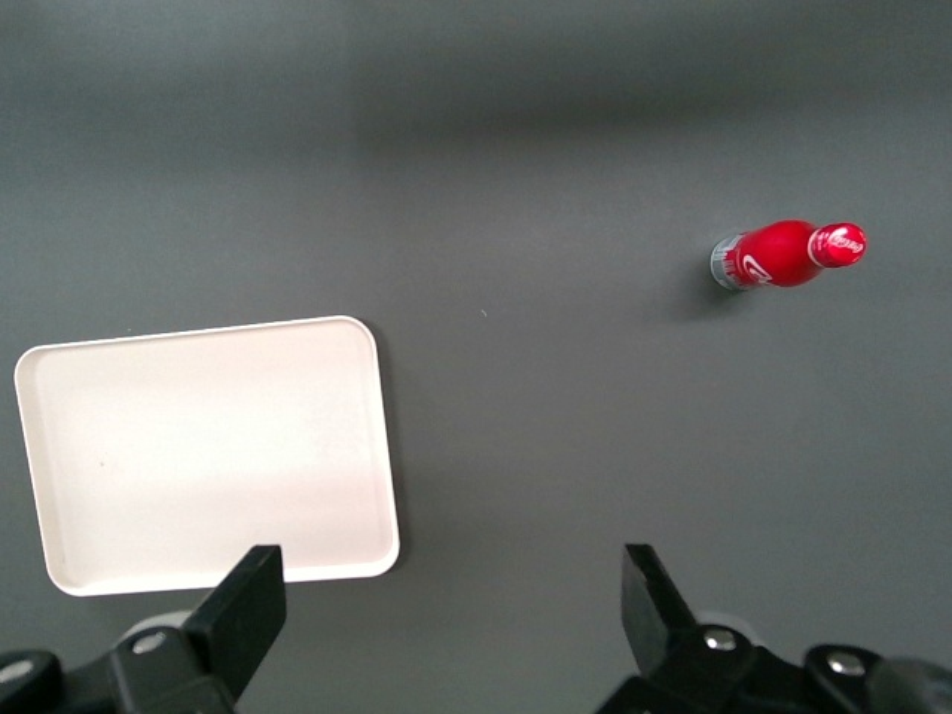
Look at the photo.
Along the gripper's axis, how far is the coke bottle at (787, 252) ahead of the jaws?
10.4in or so.

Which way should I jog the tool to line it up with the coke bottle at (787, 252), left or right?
Confirmed: right.

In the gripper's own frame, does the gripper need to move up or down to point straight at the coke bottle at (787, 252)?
Move up.

